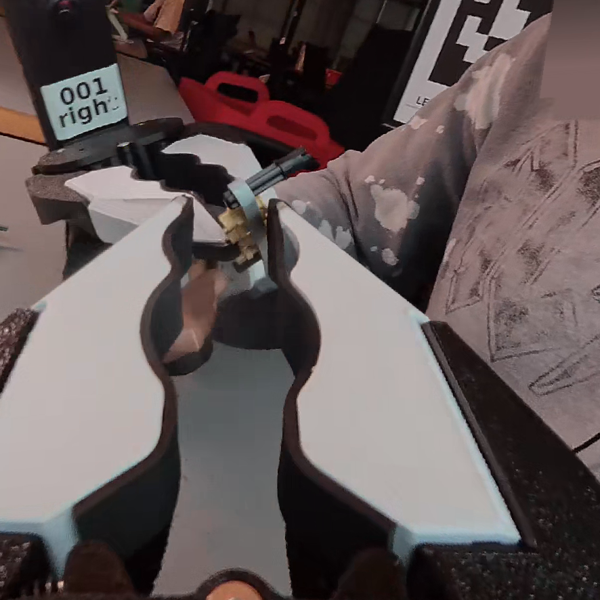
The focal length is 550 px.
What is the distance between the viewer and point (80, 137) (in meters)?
0.265

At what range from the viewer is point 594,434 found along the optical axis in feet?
0.749

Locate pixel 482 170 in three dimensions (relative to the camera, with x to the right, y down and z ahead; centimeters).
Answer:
(10.5, -7.9, 33.8)

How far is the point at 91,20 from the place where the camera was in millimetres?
234

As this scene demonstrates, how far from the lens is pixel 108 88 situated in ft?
0.848

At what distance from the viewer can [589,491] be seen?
74mm

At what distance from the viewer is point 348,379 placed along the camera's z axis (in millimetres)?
85

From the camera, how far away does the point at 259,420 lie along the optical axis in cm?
33.5

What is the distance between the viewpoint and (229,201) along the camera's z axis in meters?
0.136

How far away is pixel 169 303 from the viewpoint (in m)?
0.103
